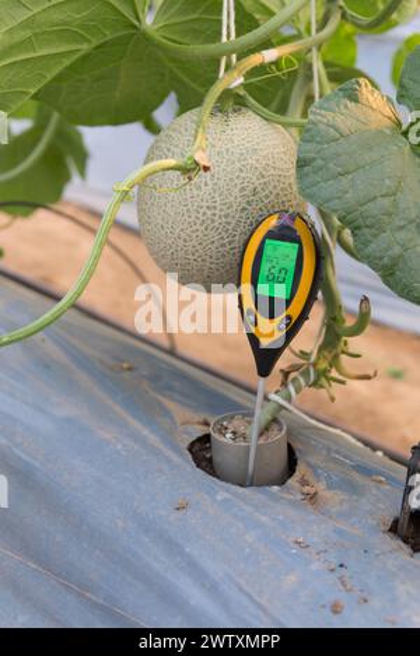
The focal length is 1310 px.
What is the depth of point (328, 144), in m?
0.884
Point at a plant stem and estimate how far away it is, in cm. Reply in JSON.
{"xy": [245, 69], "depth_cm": 93.4}
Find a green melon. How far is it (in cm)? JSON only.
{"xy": [216, 195], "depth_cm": 96.3}
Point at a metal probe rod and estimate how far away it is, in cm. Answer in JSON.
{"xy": [255, 430], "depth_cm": 96.7}
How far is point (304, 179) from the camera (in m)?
0.879
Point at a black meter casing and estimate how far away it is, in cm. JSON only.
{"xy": [277, 283], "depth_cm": 92.7}
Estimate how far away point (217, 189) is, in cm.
96.4
